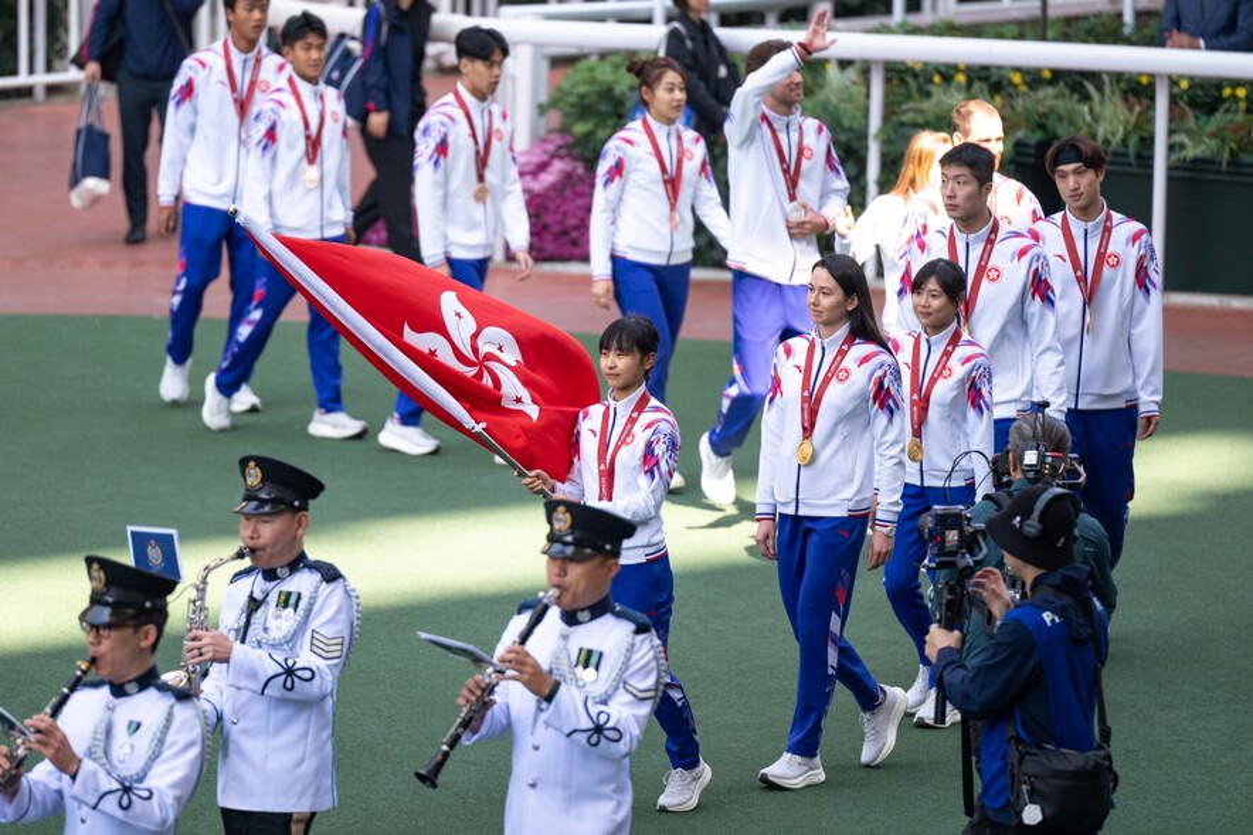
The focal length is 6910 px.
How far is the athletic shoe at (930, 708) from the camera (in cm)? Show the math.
Edge pixels: (914, 715), (961, 715)
True span parallel to the image plane: about 15.9 cm
Span in the image = 961 - 914 = 47 px
Distance = focal length * true span / span in the image = 6910 * 15.9 / 47 = 2337.6 cm
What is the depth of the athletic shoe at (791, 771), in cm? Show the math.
Edge pixels: (761, 769), (825, 779)
True span parallel to the image plane: about 21.3 cm
Span in the image = sqrt((825 - 761)^2 + (779 - 769)^2) = 65 px
Distance = focal length * true span / span in the image = 6910 * 21.3 / 65 = 2264.4 cm
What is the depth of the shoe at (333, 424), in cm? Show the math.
Edge pixels: (308, 424), (367, 428)
True span parallel to the image plane: about 24.5 cm
Span in the image = sqrt((367 - 308)^2 + (428 - 424)^2) = 59 px
Distance = focal length * true span / span in the image = 6910 * 24.5 / 59 = 2869.4 cm
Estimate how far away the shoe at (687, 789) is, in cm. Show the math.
Edge pixels: (663, 781), (710, 781)
True span parallel to the image plane: about 15.6 cm
Span in the image = 710 - 663 = 47 px
Distance = focal length * true span / span in the image = 6910 * 15.6 / 47 = 2293.5 cm
